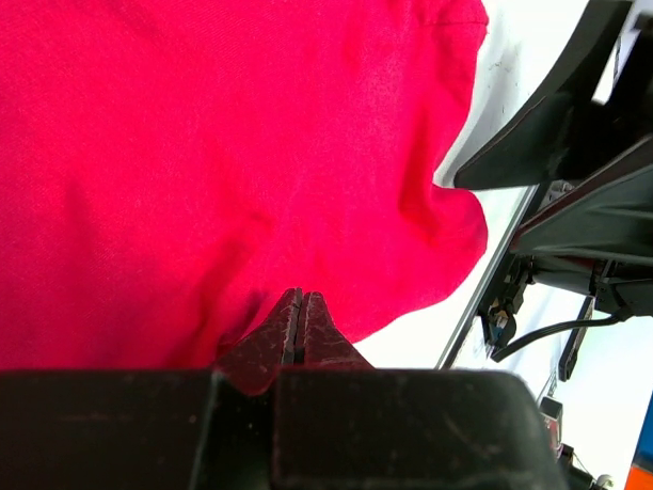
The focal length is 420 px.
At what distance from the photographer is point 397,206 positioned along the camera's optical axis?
8.19 inches

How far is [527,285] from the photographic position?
1.520 ft

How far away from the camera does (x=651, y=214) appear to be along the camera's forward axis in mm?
190

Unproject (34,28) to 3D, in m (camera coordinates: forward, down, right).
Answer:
(0.088, -0.046, -0.062)

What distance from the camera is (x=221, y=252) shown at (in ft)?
0.453

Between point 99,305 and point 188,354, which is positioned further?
point 188,354

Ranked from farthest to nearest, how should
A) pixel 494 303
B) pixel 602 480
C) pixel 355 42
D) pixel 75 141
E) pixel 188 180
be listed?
pixel 602 480, pixel 494 303, pixel 355 42, pixel 188 180, pixel 75 141

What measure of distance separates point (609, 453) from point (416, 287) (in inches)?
82.51

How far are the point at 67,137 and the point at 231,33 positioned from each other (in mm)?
55

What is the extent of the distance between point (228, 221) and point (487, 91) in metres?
0.209

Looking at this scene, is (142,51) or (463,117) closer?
(142,51)

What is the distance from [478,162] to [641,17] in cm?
10.3

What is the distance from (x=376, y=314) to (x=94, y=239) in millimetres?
123

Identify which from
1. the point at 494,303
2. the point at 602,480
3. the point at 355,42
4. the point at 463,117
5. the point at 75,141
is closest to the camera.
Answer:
the point at 75,141

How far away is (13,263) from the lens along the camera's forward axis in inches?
3.68

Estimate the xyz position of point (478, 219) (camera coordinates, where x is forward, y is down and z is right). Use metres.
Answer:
(0.226, -0.014, 0.082)

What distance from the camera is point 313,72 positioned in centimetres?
15.0

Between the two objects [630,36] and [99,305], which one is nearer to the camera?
[99,305]

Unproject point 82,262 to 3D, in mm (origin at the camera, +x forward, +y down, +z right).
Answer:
(105, 4, -62)

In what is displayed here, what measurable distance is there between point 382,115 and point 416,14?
0.048 meters

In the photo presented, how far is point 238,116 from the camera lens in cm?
13.2

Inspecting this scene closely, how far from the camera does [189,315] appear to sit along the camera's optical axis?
133 millimetres

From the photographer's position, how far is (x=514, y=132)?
0.774 feet
